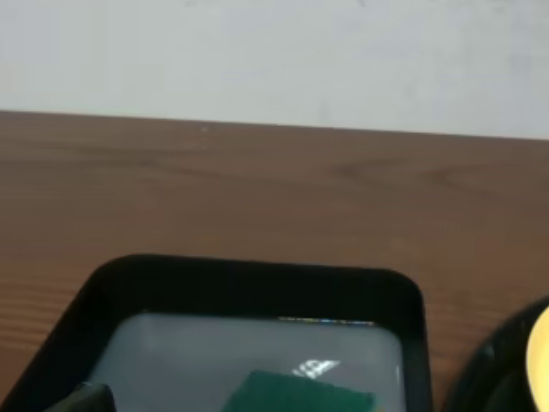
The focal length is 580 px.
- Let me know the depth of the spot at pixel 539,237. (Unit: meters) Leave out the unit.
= 0.42
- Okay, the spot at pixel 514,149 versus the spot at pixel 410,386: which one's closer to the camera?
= spot at pixel 410,386
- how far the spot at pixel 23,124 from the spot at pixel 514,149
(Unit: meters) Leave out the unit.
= 0.51
